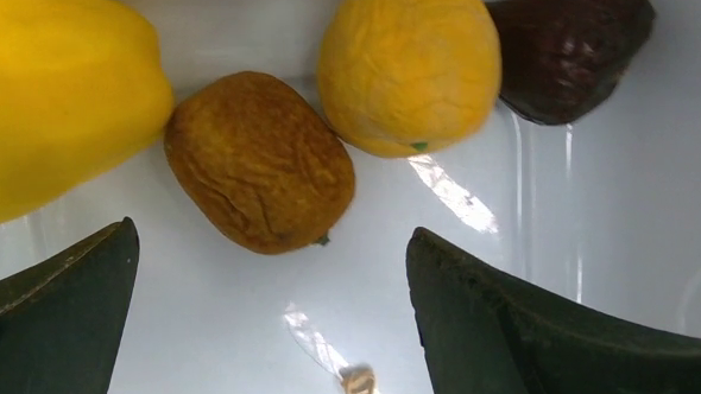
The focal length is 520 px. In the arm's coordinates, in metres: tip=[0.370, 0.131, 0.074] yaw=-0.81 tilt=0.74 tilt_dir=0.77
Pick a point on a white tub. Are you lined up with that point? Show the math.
White tub: at (623, 207)
Where the gripper would land if it went straight down: (270, 229)
Gap right in the image ≈ 0.130 m
Gap up in the image ≈ 0.002 m
Image right, in the arm's axes = (cos(yaw), sin(yaw)) = (cos(-0.81), sin(-0.81)) = (0.689, -0.724)
Image up, in the arm's axes = (-sin(yaw), cos(yaw)) = (0.724, 0.689)
Move = gap right * image right + gap up * image up = 0.130 * (0.689, -0.724) + 0.002 * (0.724, 0.689) = (0.091, -0.093) m
Target = tip + move = (0.370, 0.131) + (0.091, -0.093) = (0.461, 0.038) m
Length of the move = sqrt(0.091^2 + (-0.093)^2) = 0.130 m
Lined up (within 0.02 m)? 0.130 >= 0.02, so no
